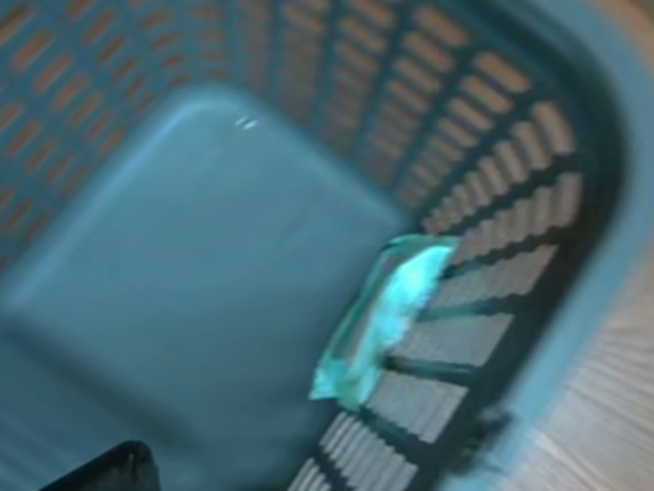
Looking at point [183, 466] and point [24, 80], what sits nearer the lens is point [24, 80].
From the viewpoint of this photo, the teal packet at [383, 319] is 40.3 cm away.
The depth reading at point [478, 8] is 25.7 cm.
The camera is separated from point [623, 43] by 23.7 cm.
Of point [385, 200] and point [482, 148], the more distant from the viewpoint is point [385, 200].
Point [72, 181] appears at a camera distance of 45.6 cm.
